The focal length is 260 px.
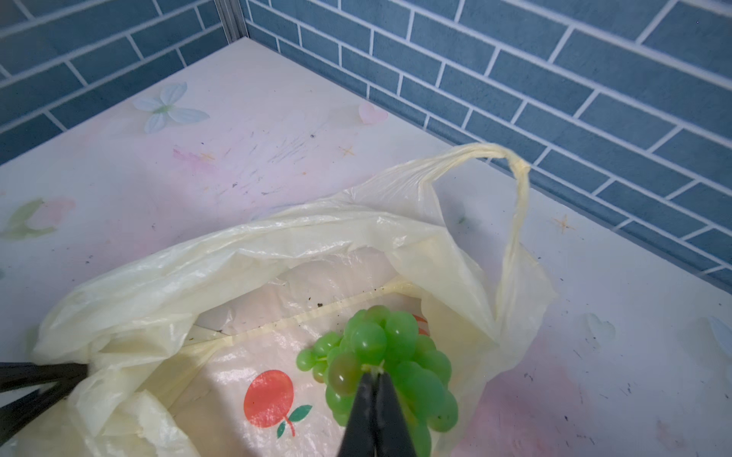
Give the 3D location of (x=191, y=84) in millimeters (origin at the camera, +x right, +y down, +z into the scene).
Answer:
(-306, -244, 435)

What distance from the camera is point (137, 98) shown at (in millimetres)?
406

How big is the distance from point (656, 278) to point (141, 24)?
85.0 centimetres

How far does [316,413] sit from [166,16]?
624 mm

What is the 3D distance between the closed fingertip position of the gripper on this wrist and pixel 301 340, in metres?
0.192

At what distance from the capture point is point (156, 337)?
7.36 inches

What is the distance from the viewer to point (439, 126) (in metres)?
0.459

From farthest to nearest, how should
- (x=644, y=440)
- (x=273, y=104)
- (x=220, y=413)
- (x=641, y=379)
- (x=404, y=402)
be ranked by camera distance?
(x=273, y=104)
(x=641, y=379)
(x=644, y=440)
(x=220, y=413)
(x=404, y=402)

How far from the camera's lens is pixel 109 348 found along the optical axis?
0.612 ft

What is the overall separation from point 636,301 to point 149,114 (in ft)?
2.388

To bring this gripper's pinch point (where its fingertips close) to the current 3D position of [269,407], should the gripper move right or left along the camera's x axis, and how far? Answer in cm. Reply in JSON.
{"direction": "left", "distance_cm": 9.4}

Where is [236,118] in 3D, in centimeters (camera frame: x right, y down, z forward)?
(-21.5, -17.9, 40.9)

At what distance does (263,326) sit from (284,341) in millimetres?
27

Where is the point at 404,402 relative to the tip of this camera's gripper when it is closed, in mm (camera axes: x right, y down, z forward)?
(15, 14, 13)

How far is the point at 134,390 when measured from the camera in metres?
0.191

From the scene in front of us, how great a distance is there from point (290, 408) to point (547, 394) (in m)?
0.259

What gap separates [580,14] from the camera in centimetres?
27.5

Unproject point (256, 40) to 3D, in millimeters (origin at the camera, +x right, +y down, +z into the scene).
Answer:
(-248, -398, 550)

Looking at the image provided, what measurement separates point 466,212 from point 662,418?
288 mm

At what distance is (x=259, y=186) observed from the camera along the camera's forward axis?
13.88 inches

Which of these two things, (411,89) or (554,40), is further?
(411,89)

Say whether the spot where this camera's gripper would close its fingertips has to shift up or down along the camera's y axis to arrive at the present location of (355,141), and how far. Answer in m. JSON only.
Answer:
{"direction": "up", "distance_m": 0.196}

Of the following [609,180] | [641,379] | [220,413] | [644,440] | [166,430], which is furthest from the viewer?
[609,180]

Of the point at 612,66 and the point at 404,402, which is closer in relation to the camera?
the point at 404,402

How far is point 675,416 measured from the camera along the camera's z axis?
0.884 ft

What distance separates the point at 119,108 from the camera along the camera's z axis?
39.2 cm

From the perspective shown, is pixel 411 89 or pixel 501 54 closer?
pixel 501 54
